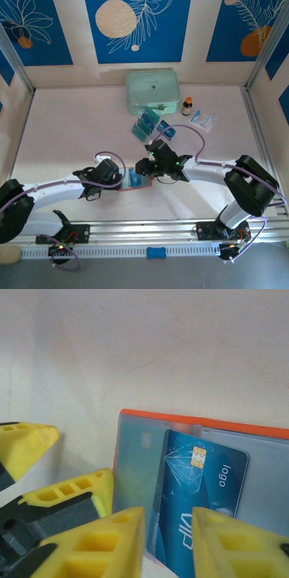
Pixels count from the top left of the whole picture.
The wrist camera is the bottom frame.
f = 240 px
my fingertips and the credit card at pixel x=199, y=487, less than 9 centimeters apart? yep
